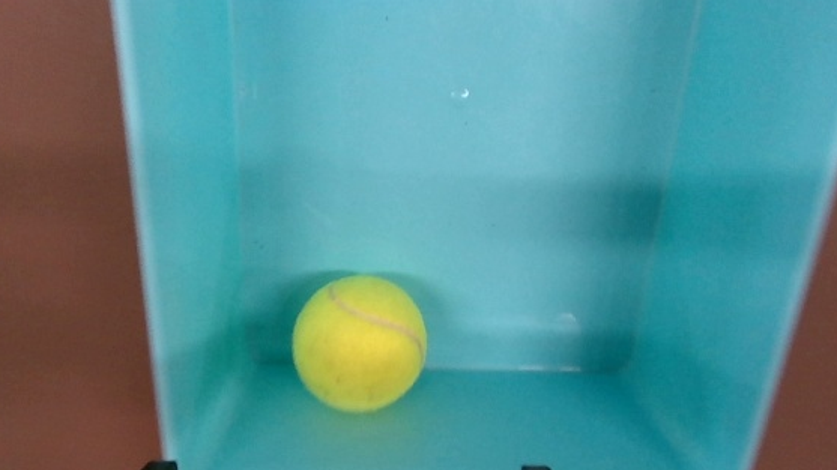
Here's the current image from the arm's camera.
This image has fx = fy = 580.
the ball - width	0.07 metres
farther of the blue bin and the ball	the ball
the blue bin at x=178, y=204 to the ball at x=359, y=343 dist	0.10 metres
